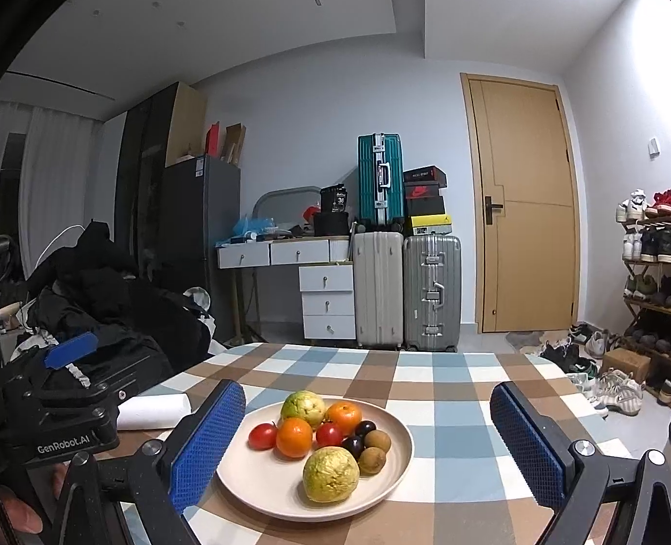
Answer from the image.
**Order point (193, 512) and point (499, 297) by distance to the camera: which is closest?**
point (193, 512)

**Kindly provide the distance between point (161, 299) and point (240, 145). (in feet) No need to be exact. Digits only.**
7

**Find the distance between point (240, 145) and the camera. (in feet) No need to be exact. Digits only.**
8

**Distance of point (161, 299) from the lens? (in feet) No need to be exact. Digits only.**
3

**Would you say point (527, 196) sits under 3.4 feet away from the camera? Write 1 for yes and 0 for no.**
0

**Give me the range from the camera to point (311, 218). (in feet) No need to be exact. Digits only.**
7

